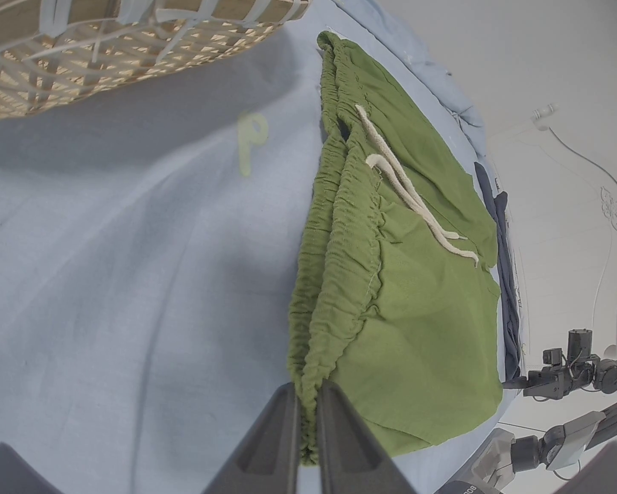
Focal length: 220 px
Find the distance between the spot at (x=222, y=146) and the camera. Roughly 11.8 centimeters.
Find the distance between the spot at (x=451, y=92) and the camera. Roughly 62.4 centimeters.
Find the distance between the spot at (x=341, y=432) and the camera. Roughly 5.6 centimeters.
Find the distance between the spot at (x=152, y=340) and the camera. Roughly 7.4 centimeters.
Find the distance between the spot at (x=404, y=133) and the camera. Roughly 19.2 centimeters.
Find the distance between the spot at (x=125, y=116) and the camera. Roughly 8.8 centimeters.
